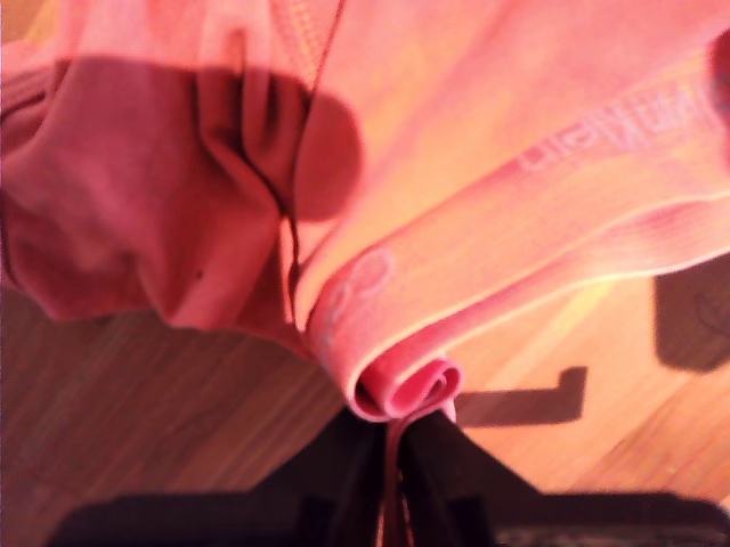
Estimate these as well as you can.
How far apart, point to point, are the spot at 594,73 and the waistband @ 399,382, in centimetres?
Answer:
7.4 centimetres.
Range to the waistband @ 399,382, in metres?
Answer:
0.095 metres.
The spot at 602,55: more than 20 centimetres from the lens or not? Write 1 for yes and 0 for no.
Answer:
0
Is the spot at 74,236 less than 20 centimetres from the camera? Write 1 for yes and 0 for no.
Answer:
1
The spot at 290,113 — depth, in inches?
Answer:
4.1 inches.
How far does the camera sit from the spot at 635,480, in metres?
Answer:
0.161 metres.
